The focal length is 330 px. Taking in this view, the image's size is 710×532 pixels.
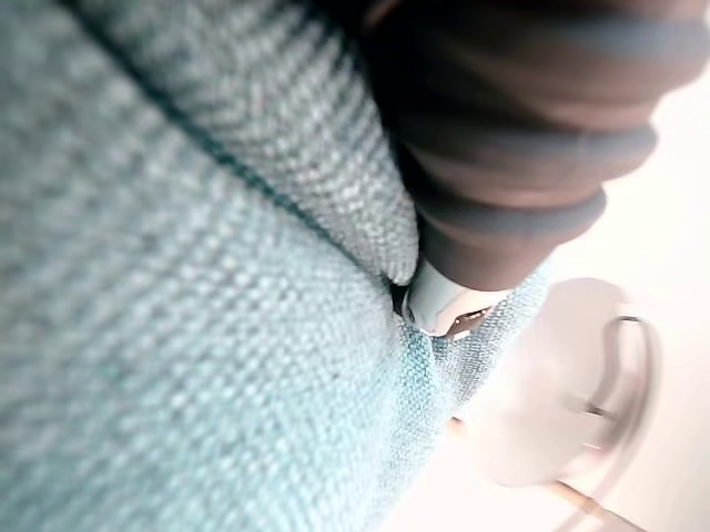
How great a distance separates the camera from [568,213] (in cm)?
6.6

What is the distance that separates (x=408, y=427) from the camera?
0.110 metres

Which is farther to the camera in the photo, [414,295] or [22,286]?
[414,295]

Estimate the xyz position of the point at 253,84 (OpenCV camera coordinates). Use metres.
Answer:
(-0.017, -0.029, 0.051)

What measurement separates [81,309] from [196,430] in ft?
0.094

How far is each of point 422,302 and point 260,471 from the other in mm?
52

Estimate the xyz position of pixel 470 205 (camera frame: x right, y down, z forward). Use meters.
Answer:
(0.022, -0.014, 0.068)

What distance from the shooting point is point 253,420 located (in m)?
0.070

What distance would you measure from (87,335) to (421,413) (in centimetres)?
9.3

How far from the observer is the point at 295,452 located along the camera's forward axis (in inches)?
3.08

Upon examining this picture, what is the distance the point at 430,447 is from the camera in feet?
0.381

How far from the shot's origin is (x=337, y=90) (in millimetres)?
58

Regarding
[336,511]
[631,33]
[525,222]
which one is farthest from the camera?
[336,511]

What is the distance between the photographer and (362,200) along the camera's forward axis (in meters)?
0.071

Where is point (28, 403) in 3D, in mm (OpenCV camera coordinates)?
(-47, 18, 46)

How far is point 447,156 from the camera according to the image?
6.3 centimetres

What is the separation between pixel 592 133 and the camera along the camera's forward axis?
5.3 centimetres

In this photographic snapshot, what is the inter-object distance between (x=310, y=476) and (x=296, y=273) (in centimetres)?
5.0

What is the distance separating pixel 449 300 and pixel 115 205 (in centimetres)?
6.5

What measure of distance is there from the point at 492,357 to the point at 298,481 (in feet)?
0.259

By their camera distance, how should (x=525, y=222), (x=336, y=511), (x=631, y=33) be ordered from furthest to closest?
(x=336, y=511), (x=525, y=222), (x=631, y=33)

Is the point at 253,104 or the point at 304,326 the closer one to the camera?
the point at 253,104

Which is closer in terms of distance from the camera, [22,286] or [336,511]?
[22,286]
